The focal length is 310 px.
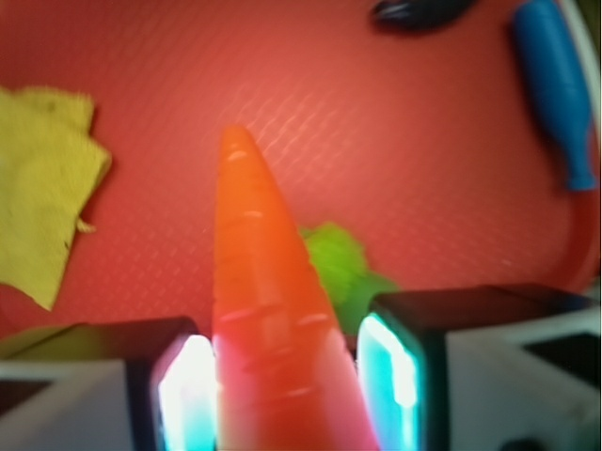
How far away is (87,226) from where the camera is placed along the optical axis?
0.591ft

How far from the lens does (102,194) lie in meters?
0.181

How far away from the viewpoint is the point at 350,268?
0.503ft

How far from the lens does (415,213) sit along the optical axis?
181mm

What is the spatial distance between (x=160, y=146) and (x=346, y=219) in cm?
11.7

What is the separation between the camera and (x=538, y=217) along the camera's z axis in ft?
0.592

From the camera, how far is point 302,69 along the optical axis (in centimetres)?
17.5

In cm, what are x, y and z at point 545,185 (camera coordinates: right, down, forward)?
(16.0, -2.7, 17.9)

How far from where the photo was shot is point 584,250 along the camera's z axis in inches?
6.76

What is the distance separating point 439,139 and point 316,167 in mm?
74

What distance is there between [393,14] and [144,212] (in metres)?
0.182

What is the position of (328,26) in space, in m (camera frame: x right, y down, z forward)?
(0.025, -0.117, 0.173)

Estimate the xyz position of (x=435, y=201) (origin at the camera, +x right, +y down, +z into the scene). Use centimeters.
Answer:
(8.8, -1.7, 18.0)

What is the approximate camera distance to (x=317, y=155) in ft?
0.586

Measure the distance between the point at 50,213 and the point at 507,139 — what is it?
273 mm

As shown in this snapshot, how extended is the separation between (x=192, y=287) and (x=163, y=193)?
5.9 cm

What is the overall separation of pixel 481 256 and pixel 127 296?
216 mm

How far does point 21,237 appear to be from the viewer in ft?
0.577
